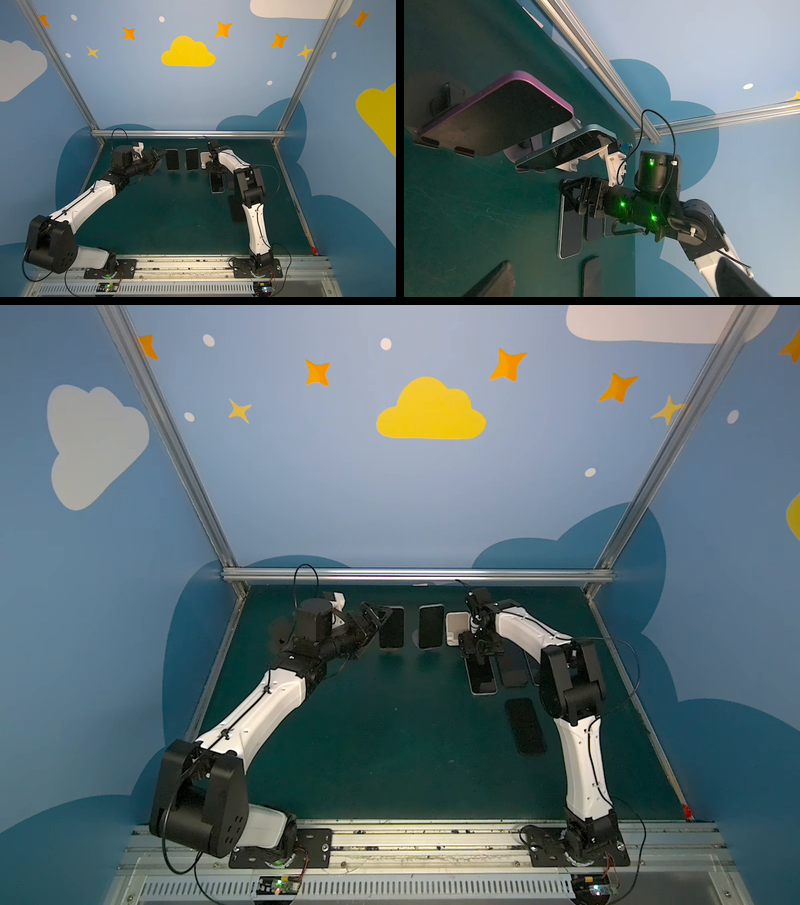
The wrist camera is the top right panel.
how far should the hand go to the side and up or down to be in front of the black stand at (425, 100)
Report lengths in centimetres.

21 cm left / 4 cm up

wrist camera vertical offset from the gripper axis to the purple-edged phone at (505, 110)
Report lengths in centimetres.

4 cm up

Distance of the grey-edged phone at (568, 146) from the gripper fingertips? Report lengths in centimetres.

19 cm

